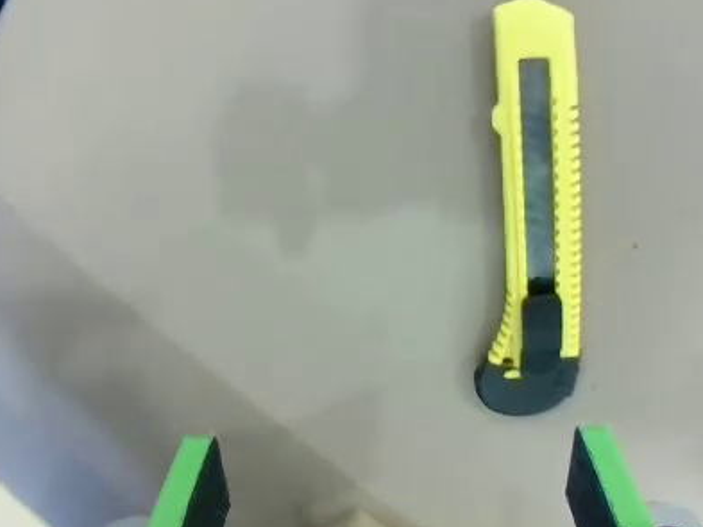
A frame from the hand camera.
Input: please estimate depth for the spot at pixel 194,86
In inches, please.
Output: 8.0 in
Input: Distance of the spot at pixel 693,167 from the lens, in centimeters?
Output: 18.7 cm
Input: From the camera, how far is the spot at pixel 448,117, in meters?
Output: 0.195 m
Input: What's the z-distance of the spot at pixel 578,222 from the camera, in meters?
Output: 0.196 m
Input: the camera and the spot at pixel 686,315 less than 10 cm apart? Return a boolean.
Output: false
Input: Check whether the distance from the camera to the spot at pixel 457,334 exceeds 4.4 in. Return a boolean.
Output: true
